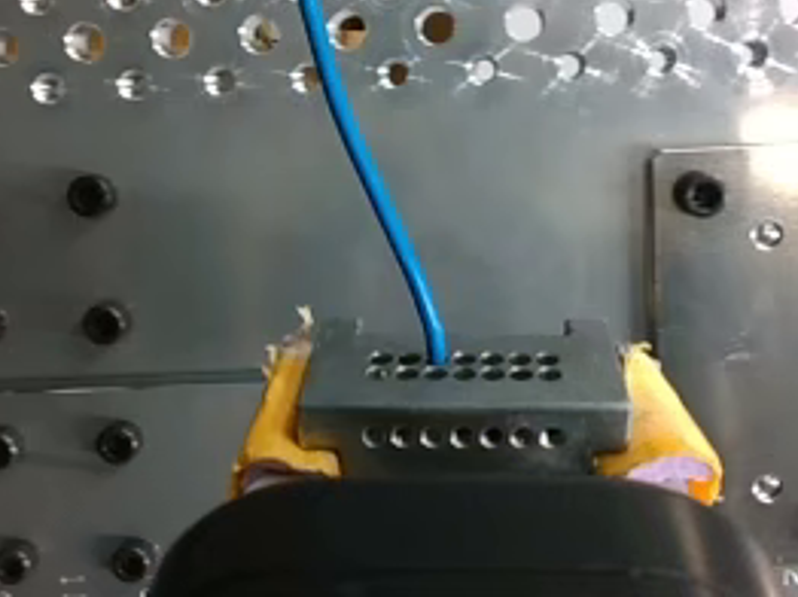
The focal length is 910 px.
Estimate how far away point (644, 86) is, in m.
0.207
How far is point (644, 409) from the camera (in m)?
0.122
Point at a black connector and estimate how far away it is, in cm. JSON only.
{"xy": [461, 394], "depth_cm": 11.5}
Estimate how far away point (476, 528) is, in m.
0.079
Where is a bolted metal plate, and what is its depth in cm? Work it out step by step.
Location: (762, 336)
Opposite edges: (761, 144), (761, 534)
Apparent size = 534 - 144 = 390 px
Physical size ≈ 9.3 cm
Distance = focal length * physical size / apparent size = 910 * 9.3 / 390 = 21.7 cm
